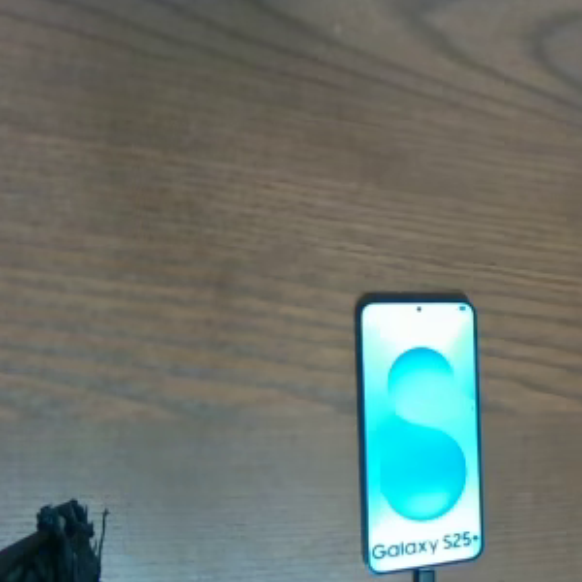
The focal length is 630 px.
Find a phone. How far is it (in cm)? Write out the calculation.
Pixel: (416, 354)
Endpoints: (414, 294), (424, 565)
Size in the image = sqrt((424 - 414)^2 + (565 - 294)^2) = 271 px
Physical size: about 16.0 cm
Distance = focal length * physical size / size in the image = 630 * 16.0 / 271 = 37.2 cm
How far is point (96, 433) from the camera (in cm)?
31.7
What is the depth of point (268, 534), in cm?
34.6
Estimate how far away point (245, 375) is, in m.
0.345
